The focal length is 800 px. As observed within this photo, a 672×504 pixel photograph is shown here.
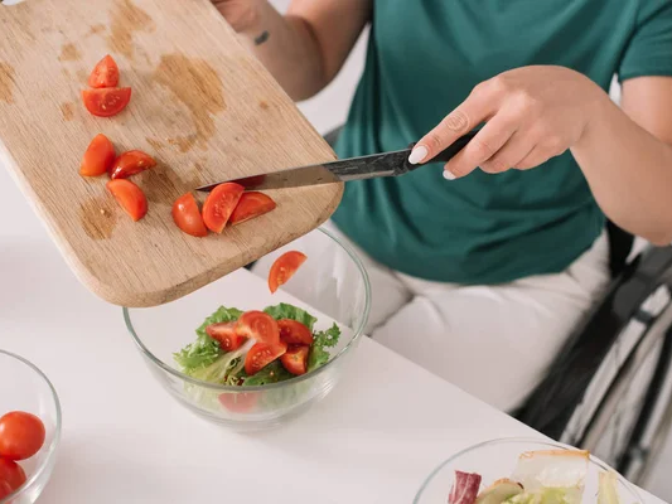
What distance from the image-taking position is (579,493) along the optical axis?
0.78 m

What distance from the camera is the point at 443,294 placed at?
1.43 meters

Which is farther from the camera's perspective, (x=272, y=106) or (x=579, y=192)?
(x=579, y=192)

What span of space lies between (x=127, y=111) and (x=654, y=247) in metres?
0.87

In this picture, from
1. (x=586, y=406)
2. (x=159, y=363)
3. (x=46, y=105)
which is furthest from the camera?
(x=586, y=406)

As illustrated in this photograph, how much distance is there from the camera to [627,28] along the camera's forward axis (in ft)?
3.97

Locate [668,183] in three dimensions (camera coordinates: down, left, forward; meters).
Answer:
(-0.10, -0.50, 1.20)

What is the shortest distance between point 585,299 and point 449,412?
0.57 m

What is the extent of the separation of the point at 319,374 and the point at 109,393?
265 millimetres

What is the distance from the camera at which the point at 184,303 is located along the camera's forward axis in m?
1.03

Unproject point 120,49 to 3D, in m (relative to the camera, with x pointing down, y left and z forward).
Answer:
(-0.28, 0.29, 1.10)

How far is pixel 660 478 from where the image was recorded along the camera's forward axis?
6.04 feet

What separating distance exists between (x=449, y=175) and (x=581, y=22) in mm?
475

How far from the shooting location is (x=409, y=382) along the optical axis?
99 centimetres

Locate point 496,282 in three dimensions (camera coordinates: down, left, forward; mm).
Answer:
(56, -289, 1447)

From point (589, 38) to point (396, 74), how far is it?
1.06 feet

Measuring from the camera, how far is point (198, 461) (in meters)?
0.90

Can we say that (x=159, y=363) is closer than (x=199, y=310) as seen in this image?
Yes

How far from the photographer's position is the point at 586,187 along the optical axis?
142 cm

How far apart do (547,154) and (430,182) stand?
1.40 feet

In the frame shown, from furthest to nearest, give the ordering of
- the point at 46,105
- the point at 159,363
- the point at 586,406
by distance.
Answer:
the point at 586,406
the point at 46,105
the point at 159,363

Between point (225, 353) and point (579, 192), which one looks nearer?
point (225, 353)

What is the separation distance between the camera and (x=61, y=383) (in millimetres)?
957
